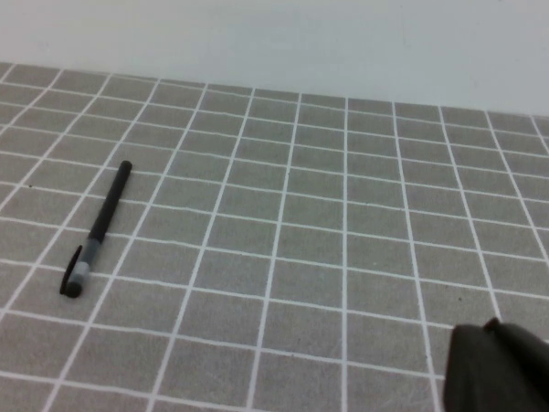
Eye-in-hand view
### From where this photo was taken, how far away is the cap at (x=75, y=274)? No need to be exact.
33 cm

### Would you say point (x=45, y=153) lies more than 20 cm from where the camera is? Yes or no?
yes

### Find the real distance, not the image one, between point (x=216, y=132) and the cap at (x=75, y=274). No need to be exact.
21 cm

